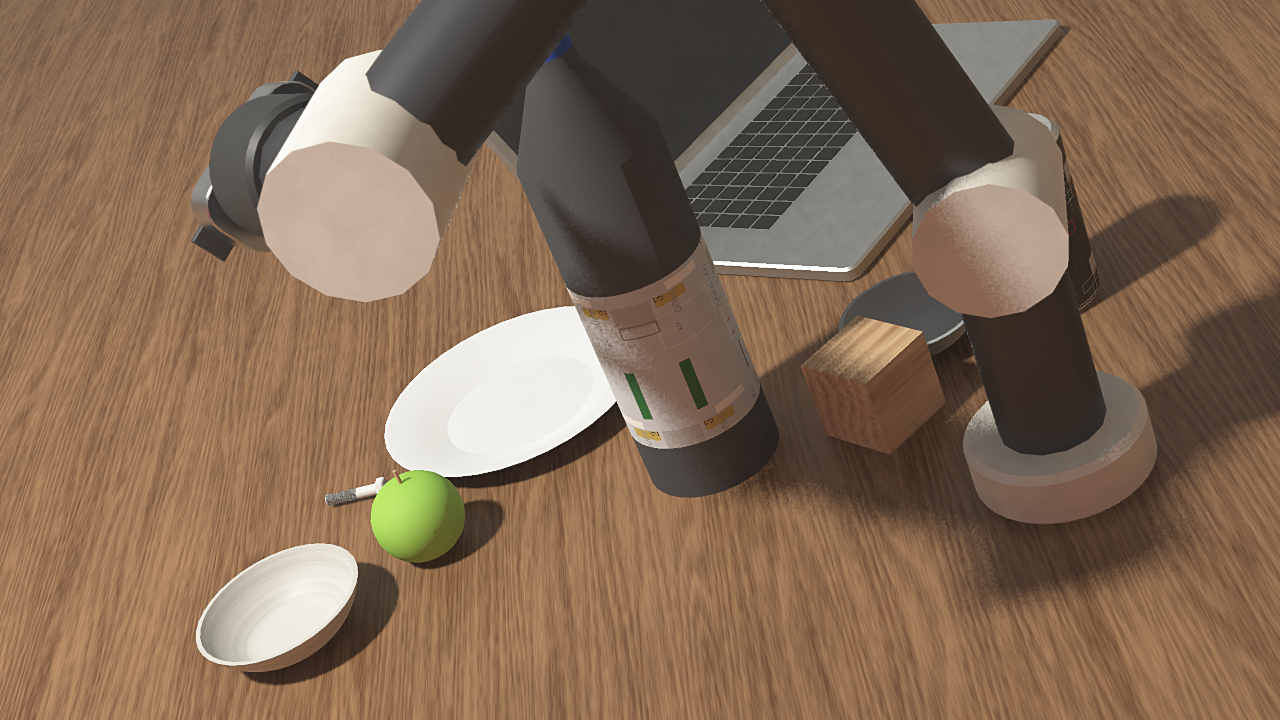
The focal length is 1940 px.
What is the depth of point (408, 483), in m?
1.237
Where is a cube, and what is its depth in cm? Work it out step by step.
Location: (874, 384)
Endpoints: (824, 429), (924, 340)
Size in the image = sqrt((924 - 824)^2 + (429 - 340)^2) = 134 px
Physical size ≈ 8.6 cm
Depth = focal length * physical size / size in the image = 1940 * 8.6 / 134 = 124.5 cm
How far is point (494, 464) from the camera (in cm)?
129.7
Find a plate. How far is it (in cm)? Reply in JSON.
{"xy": [500, 397], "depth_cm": 138.9}
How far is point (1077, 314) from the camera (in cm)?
104.5
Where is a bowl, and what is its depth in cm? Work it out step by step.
Location: (279, 609)
Endpoints: (202, 654), (356, 568)
Size in the image = sqrt((356 - 202)^2 + (654 - 568)^2) = 176 px
Physical size ≈ 10.9 cm
Depth = focal length * physical size / size in the image = 1940 * 10.9 / 176 = 120.1 cm
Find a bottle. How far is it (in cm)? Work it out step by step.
Location: (642, 279)
Endpoints: (570, 295), (702, 237)
Size in the image = sqrt((702 - 570)^2 + (295 - 237)^2) = 144 px
Physical size ≈ 8.6 cm
Depth = focal length * physical size / size in the image = 1940 * 8.6 / 144 = 115.9 cm
